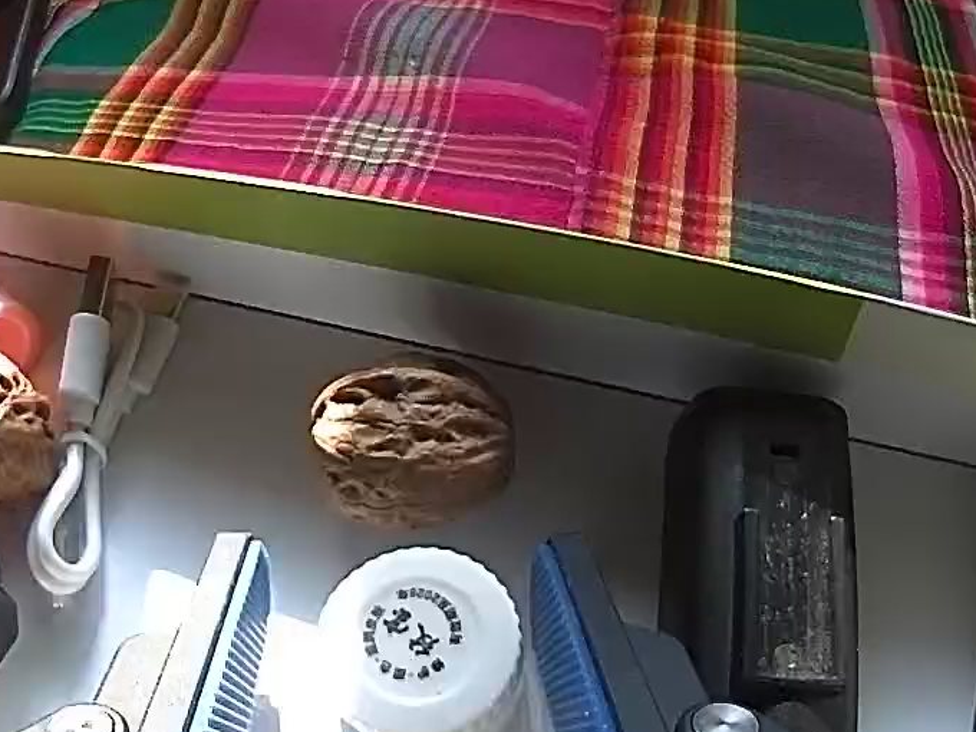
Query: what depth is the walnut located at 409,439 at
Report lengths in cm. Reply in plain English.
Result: By my estimate, the walnut located at 409,439 is 12.2cm from the camera.
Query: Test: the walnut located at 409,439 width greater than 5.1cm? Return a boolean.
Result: false
